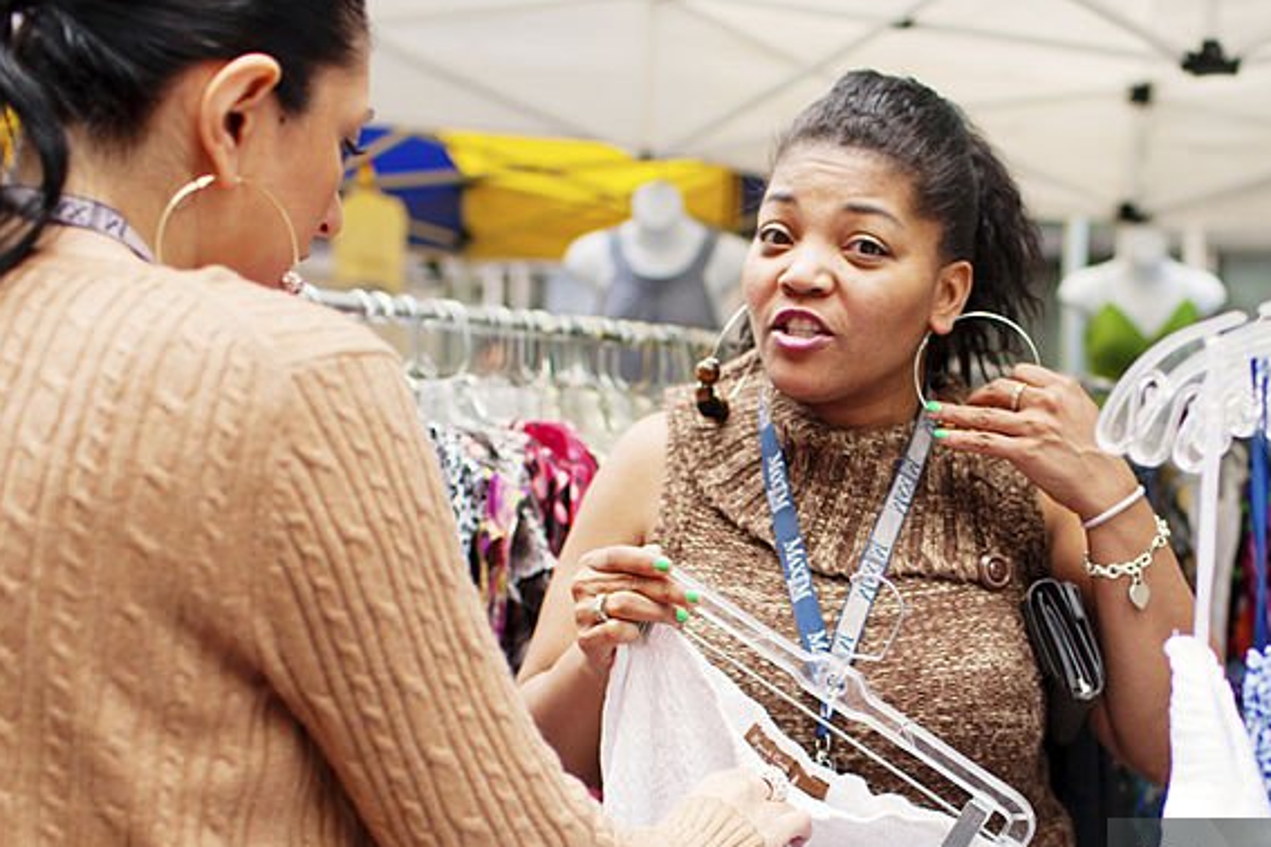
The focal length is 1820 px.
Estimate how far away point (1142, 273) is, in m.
4.04
